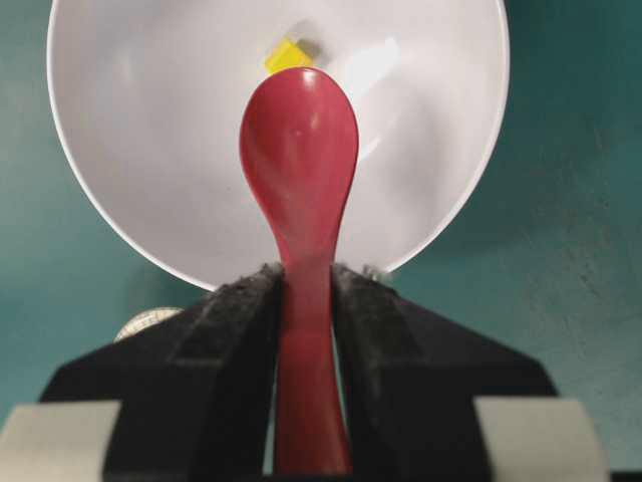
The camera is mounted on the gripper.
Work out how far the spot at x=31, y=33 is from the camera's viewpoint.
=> Close to 27.6 centimeters.
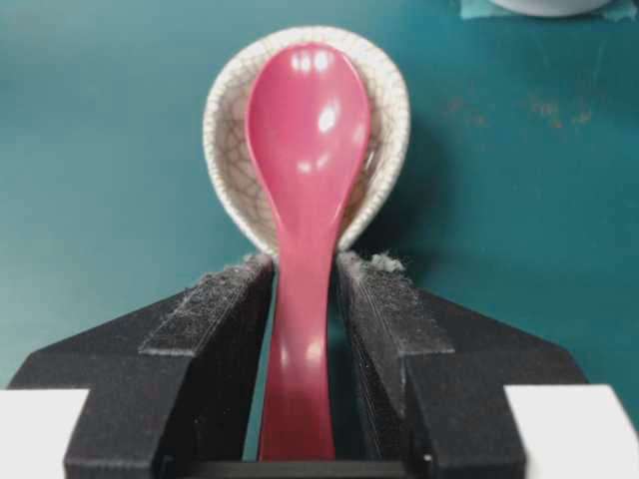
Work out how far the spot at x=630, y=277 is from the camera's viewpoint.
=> Close to 19.2 centimeters.
